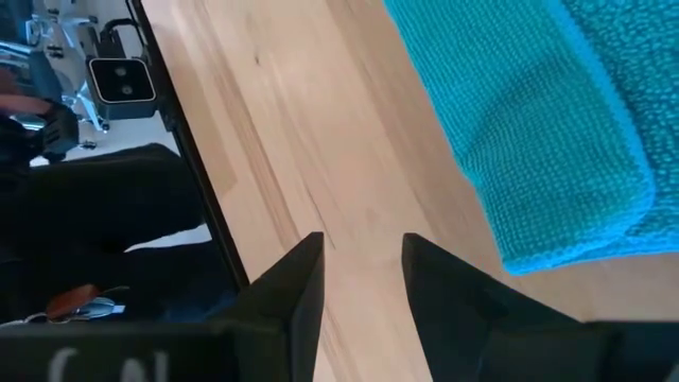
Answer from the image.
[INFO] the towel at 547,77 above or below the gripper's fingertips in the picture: above
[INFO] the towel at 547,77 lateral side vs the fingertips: right
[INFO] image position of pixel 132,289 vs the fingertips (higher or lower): lower
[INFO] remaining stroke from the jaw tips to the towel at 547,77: 15 mm
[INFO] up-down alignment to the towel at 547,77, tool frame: 51 mm up
